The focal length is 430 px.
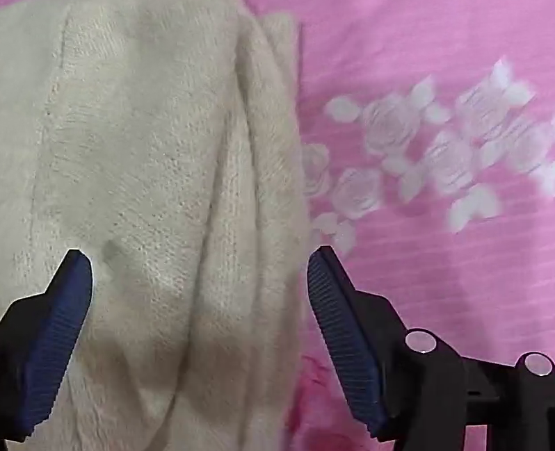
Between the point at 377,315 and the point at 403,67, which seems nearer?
the point at 377,315

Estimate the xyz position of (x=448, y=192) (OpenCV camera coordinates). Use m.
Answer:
(0.070, -0.011, 0.164)

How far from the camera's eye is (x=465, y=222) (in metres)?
0.161

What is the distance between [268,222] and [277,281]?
2.2cm

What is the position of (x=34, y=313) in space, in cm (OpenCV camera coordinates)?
(-5.2, 2.1, 8.3)

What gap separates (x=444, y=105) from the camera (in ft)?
0.550

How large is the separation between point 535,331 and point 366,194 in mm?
93

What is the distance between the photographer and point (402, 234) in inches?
6.60

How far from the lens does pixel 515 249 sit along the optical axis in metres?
0.154

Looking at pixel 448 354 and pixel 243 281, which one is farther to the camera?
pixel 243 281

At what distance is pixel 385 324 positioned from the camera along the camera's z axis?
0.294ft

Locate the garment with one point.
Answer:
(129,185)

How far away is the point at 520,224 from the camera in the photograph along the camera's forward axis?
155 mm

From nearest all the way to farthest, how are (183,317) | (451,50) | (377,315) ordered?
(377,315) < (183,317) < (451,50)

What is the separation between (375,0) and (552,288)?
0.150 meters

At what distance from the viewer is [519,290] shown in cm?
15.1

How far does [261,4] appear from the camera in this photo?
0.642 ft

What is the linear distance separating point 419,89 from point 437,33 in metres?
0.029
